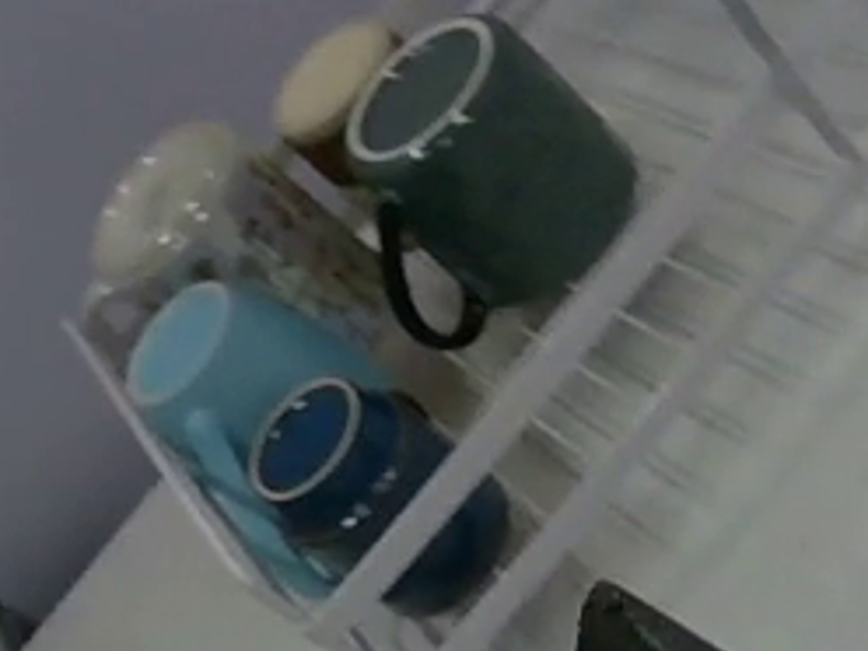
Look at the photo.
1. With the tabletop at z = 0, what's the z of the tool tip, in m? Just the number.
0.30
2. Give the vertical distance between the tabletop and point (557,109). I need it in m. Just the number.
0.10
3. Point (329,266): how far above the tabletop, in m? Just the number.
0.10
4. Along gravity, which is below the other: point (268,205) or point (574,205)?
point (574,205)
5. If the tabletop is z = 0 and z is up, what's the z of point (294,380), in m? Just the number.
0.12
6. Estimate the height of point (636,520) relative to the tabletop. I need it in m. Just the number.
0.00
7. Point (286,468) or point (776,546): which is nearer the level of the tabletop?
point (776,546)
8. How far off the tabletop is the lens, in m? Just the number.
0.39
